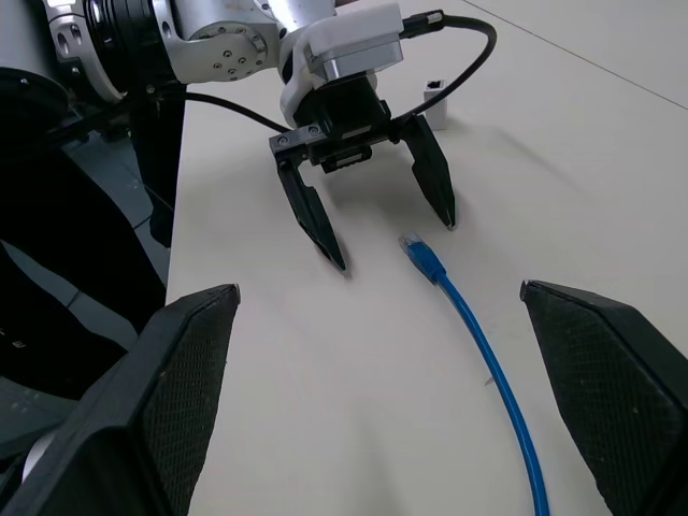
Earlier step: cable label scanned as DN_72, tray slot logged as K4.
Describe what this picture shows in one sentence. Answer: Seen from between a gripper's two dark jaws, a blue network cable lies on a white table, with another robot arm and its black two-fingered gripper just beyond the cable's end.
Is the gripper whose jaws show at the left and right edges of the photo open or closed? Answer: It is open.
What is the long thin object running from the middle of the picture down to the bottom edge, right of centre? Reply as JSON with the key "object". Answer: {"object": "blue network cable"}
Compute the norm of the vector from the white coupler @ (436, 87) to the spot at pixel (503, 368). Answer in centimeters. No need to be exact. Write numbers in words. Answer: twenty-two centimetres
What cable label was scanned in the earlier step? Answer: The cable label was scanned as DN_72.
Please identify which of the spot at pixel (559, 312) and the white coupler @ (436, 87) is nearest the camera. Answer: the spot at pixel (559, 312)
